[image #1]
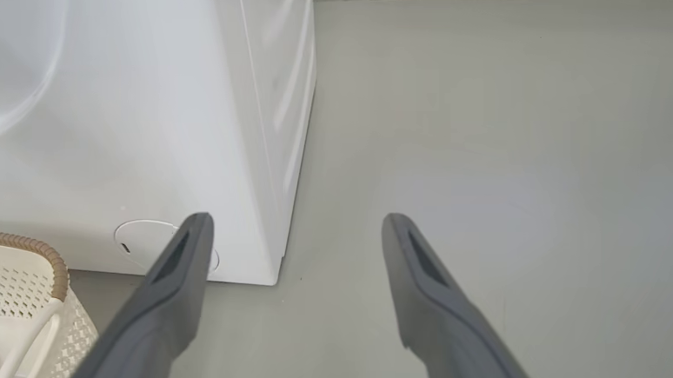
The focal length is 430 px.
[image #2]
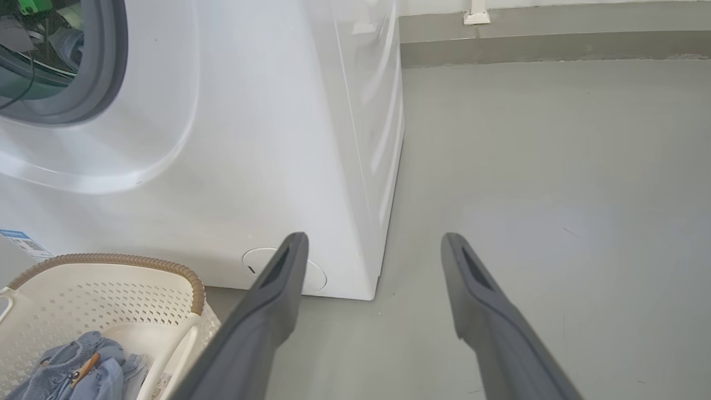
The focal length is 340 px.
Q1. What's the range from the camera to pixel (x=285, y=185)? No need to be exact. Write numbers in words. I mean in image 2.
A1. Twenty-nine centimetres

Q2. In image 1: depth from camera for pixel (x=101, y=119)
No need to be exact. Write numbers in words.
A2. Twenty-eight centimetres

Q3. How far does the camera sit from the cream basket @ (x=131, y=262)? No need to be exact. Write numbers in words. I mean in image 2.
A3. Forty centimetres

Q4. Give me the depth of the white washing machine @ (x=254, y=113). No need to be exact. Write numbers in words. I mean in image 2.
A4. Twenty-four centimetres

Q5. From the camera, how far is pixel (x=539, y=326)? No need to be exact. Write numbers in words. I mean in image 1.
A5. Forty-five centimetres

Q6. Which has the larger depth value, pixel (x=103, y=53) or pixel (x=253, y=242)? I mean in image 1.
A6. Pixel (x=253, y=242)

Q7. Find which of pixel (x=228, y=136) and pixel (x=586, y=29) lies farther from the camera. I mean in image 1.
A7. Pixel (x=586, y=29)

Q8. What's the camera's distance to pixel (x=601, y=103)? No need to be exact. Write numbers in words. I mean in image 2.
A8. Sixty-nine centimetres

